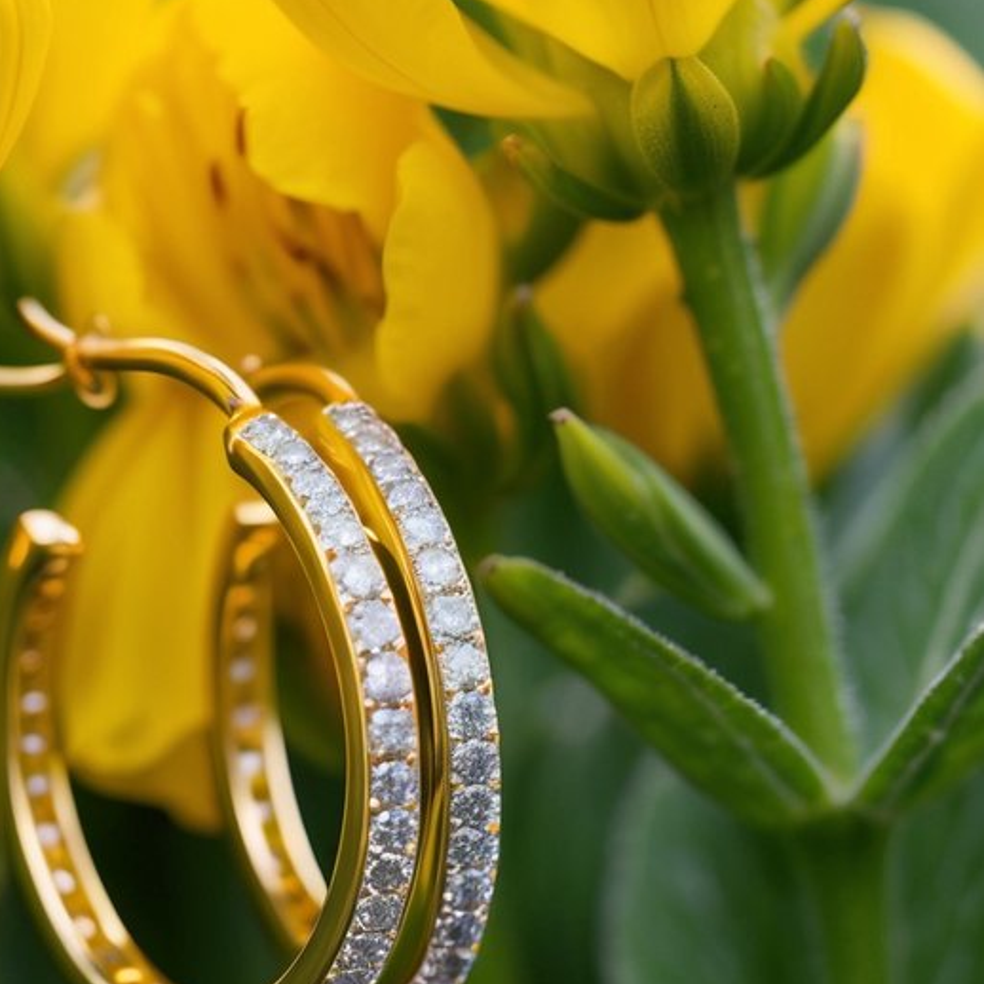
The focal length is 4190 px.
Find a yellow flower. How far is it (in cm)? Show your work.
Pixel: (264, 280)
Endpoints: (113, 785), (320, 57)
Span in pixels = sqrt((320 - 113)**2 + (785 - 57)**2) = 757 px
Actual span ~ 2.9 cm
Distance from the camera = focal length * actual span / span in pixels = 4190 * 2.9 / 757 = 16.1 cm
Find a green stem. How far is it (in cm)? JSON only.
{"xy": [832, 734], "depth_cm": 14.9}
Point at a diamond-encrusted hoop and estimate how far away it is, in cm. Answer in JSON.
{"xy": [369, 785], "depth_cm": 14.8}
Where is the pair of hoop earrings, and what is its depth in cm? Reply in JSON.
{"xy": [386, 719], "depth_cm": 14.9}
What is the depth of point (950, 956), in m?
0.167
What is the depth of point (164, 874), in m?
0.187
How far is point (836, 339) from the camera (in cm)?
16.7
